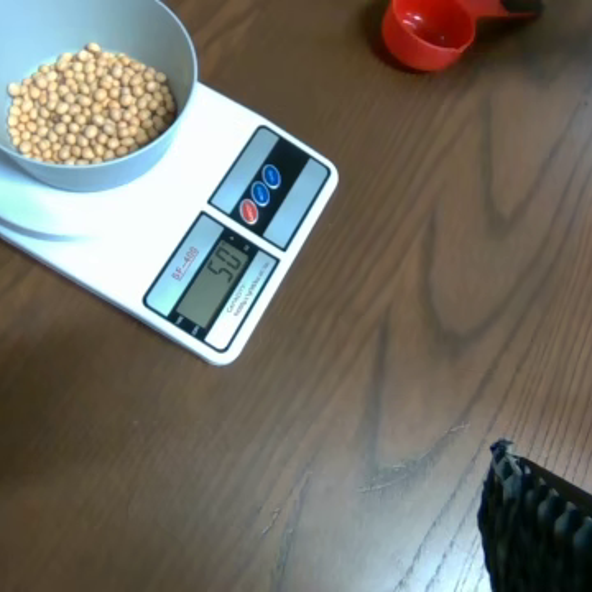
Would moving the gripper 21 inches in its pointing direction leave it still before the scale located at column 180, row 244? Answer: no
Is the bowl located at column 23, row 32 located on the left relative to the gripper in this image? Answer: yes
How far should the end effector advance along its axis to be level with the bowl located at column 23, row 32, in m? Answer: Looks like 0.258 meters.
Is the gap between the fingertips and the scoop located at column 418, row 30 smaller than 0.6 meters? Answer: yes
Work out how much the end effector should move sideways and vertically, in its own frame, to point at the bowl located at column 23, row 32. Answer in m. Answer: Aligning the claw with the bowl located at column 23, row 32 in the end effector's frame takes 0.119 meters left and 0.074 meters up.
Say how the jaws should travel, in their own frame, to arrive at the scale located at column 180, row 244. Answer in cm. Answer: It's 3.3 centimeters left, 3.8 centimeters down and 22.2 centimeters forward.
